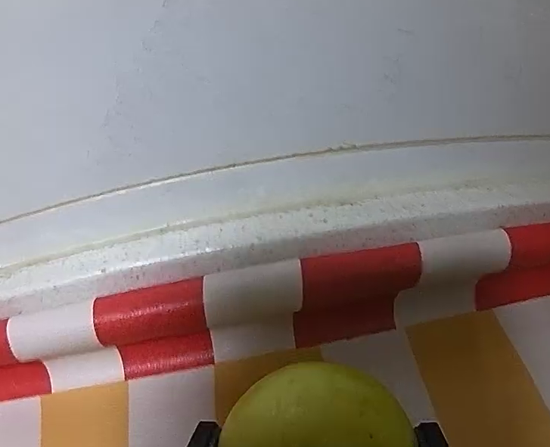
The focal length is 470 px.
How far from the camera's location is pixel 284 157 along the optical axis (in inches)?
5.68

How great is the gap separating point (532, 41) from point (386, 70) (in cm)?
5.3

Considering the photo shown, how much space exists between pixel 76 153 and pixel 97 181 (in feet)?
0.04

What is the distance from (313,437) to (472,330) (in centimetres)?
9.7

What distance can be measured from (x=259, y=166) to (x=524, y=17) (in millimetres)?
99

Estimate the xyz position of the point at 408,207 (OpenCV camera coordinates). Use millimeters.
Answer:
(44, -6, 150)

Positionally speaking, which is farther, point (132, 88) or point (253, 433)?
point (132, 88)

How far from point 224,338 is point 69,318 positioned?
5.2 cm

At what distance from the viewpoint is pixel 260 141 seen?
0.14 m

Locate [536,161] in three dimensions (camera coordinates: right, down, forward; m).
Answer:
(0.096, -0.027, 0.154)

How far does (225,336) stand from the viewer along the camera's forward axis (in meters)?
0.15

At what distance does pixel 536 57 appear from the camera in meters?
0.13

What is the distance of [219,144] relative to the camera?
5.42 inches

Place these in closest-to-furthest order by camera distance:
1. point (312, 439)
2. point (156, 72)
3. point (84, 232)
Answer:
point (312, 439), point (156, 72), point (84, 232)

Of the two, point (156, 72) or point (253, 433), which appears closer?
point (253, 433)

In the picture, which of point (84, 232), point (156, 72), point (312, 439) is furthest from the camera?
point (84, 232)

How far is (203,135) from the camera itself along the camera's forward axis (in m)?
0.14

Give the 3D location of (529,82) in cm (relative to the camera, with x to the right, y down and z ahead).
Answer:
(8.5, -5.3, 13.8)

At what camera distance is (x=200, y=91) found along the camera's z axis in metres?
0.13

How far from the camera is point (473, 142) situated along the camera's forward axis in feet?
0.49

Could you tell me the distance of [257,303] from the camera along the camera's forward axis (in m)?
0.14

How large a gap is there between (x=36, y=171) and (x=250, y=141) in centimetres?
6.6

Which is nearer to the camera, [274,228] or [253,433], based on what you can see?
[253,433]
